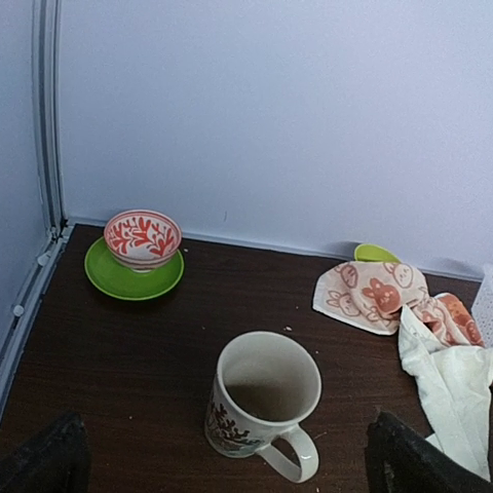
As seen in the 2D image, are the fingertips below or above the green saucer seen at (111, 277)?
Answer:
In the 2D image, the fingertips are below the green saucer seen at (111, 277).
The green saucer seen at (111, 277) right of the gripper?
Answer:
nope
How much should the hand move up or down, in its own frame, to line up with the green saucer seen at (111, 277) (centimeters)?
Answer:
Shift 14.4 centimeters down.
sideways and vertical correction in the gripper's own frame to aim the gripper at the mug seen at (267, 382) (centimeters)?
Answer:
Shift 4.1 centimeters right and 16.7 centimeters down.
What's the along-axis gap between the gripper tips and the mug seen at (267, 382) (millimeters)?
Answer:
189 millimeters from the fingertips.
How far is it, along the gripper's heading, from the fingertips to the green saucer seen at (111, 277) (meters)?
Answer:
Still 0.370 meters.
